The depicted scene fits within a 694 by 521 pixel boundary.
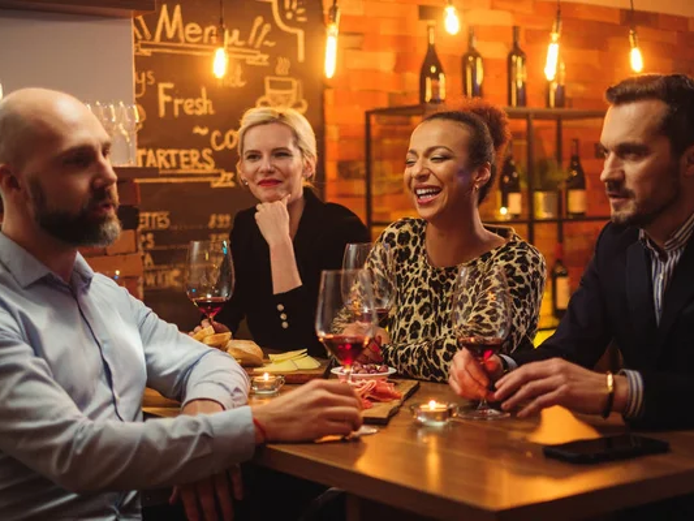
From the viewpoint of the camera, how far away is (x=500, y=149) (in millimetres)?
3145

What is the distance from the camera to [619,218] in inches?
84.4

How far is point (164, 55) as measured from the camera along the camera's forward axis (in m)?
4.80

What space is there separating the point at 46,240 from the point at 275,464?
600mm

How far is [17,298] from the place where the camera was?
1.85 meters

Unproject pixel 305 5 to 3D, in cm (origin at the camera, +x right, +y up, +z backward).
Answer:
(-20, 124, -518)

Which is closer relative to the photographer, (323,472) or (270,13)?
(323,472)

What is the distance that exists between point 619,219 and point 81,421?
1.12 meters

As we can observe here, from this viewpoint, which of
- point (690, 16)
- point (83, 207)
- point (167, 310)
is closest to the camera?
point (83, 207)

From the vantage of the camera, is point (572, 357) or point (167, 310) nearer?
point (572, 357)

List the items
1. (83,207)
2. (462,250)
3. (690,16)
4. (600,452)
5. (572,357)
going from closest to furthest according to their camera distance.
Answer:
(600,452)
(83,207)
(572,357)
(462,250)
(690,16)

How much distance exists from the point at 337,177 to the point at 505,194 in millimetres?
907

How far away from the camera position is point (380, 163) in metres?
5.38

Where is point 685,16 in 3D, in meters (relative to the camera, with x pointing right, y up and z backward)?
(2.13, 1.54, -6.69)

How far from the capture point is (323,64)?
5267 millimetres

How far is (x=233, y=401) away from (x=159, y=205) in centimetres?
290

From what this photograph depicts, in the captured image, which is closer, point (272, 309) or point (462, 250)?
point (462, 250)

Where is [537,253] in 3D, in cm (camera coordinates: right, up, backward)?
(49, 2, -275)

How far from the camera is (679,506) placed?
1.88 metres

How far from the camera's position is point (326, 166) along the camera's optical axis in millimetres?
5244

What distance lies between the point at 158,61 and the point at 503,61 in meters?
2.06

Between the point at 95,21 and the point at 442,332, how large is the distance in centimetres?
187

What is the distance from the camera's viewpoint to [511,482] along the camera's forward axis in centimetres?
148
